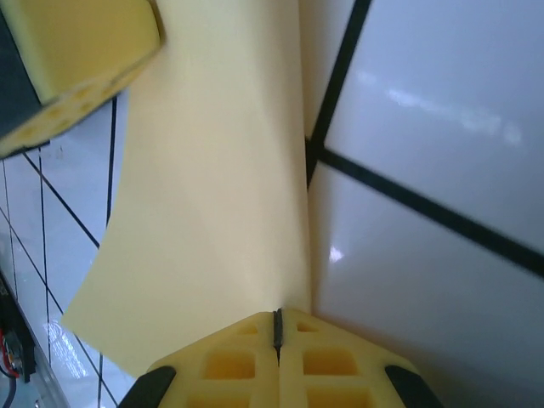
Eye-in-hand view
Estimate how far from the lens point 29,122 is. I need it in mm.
Somewhere near 88 mm.
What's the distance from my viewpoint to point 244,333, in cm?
It's roughly 7.8 cm from the lens.
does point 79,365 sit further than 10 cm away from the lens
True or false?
true
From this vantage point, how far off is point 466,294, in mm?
It's roughly 63 mm from the lens.
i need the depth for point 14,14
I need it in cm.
The depth is 7.6 cm.
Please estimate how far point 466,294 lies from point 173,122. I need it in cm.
About 9.4 cm apart.
